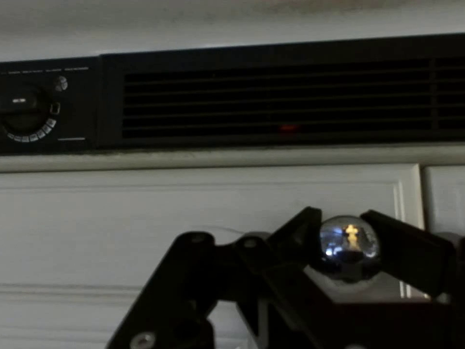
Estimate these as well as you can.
1. Would tapping the knob located at [25, 108] from the left move it closer to the middle of the image? Return JSON.
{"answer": "yes"}
2. If a box is put right beside the knob located at [25, 108] on its right-hand side in the picture, is it horizontally closer to the dark vent grille located at [438, 95] than the knob located at [25, 108] is? Return JSON.
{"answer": "yes"}
3. After the wrist spins the camera 360 degrees about its viewing axis, where does the dark vent grille located at [438, 95] appear, left or right? Return JSON.
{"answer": "right"}
